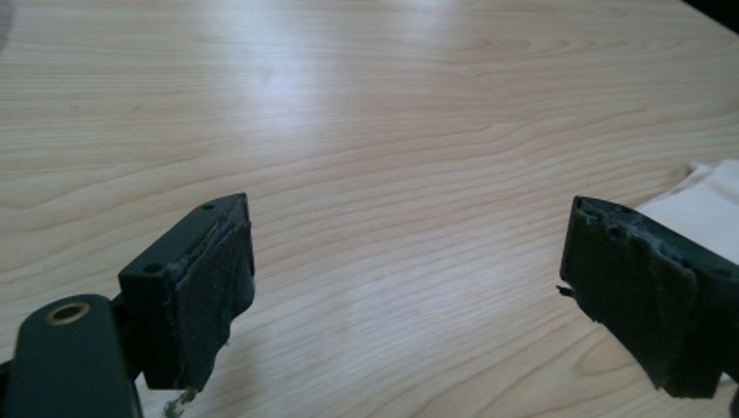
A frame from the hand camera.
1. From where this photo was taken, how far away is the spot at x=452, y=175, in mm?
About 190 mm.
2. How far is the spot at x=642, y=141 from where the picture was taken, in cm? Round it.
About 26 cm.
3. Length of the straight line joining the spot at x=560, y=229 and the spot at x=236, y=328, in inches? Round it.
About 6 in.
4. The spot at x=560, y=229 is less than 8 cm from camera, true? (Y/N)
N.
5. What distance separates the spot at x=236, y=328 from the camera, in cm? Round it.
About 12 cm.
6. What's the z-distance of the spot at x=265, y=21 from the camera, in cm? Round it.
About 24 cm.
